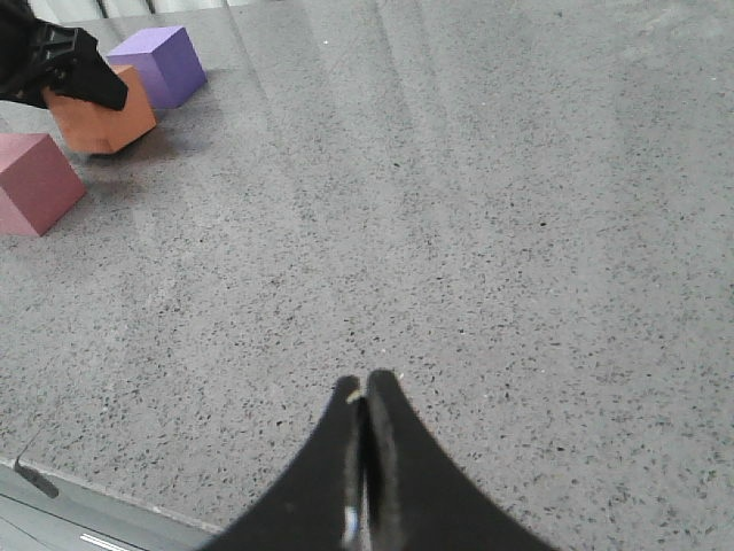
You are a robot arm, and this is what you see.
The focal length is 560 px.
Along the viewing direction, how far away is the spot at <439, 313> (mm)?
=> 308 mm
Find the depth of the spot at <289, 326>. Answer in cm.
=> 32.6 cm
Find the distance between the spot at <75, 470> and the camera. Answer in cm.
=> 28.8 cm
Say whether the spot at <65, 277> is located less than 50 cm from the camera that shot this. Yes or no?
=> yes
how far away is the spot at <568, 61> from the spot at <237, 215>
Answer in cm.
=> 30.1 cm
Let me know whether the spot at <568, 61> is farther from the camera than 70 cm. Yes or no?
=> no
